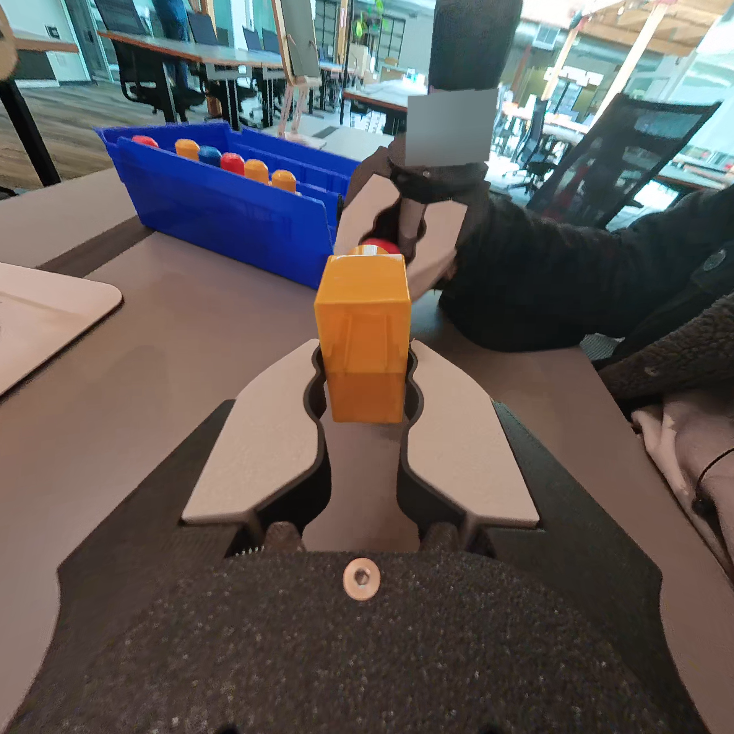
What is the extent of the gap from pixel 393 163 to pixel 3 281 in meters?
0.366

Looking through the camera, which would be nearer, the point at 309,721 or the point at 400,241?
the point at 309,721

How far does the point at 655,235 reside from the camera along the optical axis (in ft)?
1.039

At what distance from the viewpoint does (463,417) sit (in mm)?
87

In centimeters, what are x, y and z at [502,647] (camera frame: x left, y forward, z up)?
(-1.9, 4.3, -3.9)

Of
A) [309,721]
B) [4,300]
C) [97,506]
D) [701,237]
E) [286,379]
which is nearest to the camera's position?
[309,721]

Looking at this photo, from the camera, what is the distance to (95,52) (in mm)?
4404

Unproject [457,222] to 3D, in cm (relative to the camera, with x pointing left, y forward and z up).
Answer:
(-6.1, 20.7, 9.7)

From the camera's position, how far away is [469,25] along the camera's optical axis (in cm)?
16.4

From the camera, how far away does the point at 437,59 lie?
18.5 cm

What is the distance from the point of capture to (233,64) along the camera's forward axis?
260.8 cm

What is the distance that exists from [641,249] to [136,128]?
0.590m

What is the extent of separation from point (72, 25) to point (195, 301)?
6.981 meters

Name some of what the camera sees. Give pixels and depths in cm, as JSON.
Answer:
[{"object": "glossy orange block", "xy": [363, 333], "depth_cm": 10.5}]

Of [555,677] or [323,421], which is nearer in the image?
[555,677]

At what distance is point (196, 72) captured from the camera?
2.438 meters

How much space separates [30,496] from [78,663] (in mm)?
198

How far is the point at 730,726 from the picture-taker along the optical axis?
15.3 cm
